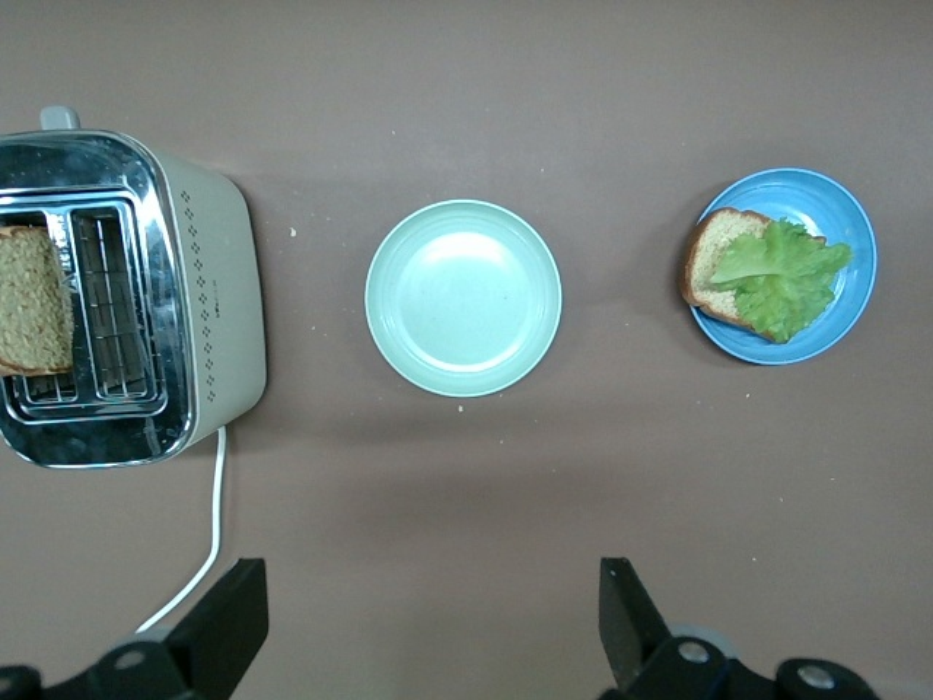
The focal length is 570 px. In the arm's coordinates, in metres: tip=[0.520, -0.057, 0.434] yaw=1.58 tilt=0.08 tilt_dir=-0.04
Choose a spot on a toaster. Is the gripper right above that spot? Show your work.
Toaster: at (150, 232)
Spot straight below the gripper: (463, 347)
Gap right in the image ~ -0.219 m
Gap up in the image ~ 0.112 m
Image right, in the arm's axes = (cos(yaw), sin(yaw)) = (cos(1.58), sin(1.58)) = (-0.009, 1.000)
Image up, in the arm's axes = (-sin(yaw), cos(yaw)) = (-1.000, -0.009)
Move = gap right * image right + gap up * image up = -0.219 * (-0.009, 1.000) + 0.112 * (-1.000, -0.009) = (-0.110, -0.220) m
Target = tip + move = (0.520, -0.057) + (-0.110, -0.220) = (0.410, -0.277) m
Length of the move = sqrt((-0.110)**2 + (-0.220)**2) = 0.246 m
Lined up (within 0.02 m)? 0.246 >= 0.02, so no
